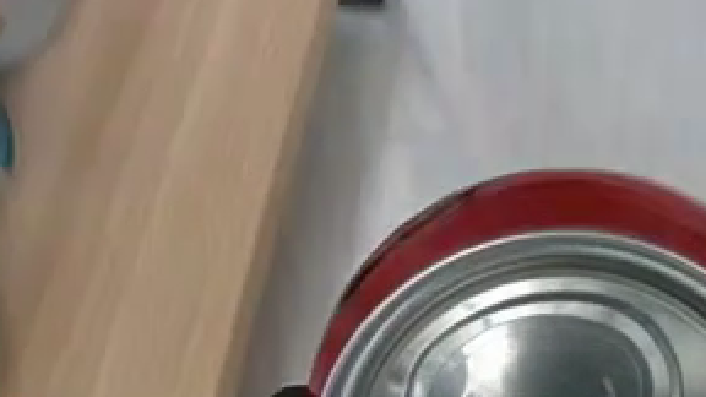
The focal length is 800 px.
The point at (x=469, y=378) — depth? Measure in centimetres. 7.7 centimetres.
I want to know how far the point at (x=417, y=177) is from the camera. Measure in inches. 10.3 inches.
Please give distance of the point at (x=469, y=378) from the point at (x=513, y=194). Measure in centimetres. 2.0 centimetres.
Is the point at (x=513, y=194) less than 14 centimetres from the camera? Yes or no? Yes.
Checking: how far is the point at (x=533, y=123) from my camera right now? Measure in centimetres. 25.6 centimetres.
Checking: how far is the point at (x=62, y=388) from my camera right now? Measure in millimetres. 228 millimetres.
